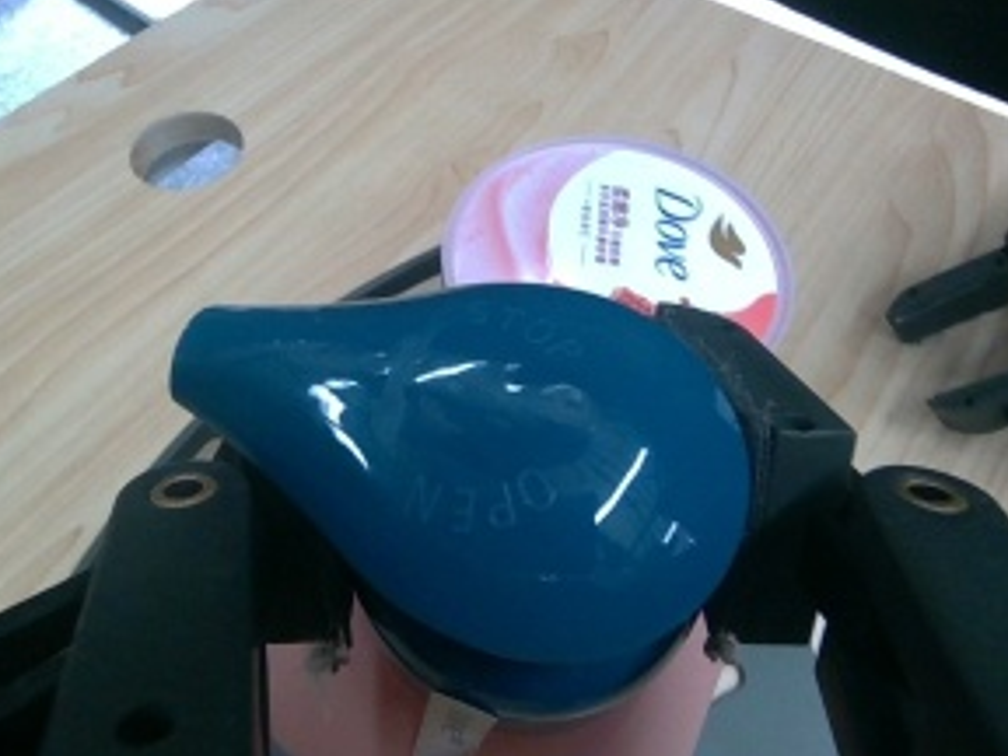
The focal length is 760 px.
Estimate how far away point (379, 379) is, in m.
0.073
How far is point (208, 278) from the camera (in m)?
0.298
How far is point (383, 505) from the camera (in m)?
0.069
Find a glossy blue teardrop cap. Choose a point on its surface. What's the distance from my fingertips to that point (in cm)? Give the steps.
Where the fingertips would meet: at (506, 390), depth ≈ 11.4 cm
Glossy blue teardrop cap: at (488, 425), depth ≈ 6.9 cm
Ahead = object depth - fingertip depth = 6.9 - 11.4 = -4.5 cm
Right of the fingertips ≈ -0.5 cm
Down from the fingertips ≈ 0.0 cm
Straight-line distance = √(ahead² + right² + down²) = √((-4.5)² + (-0.5)² + 0.0²) = 4.5 cm
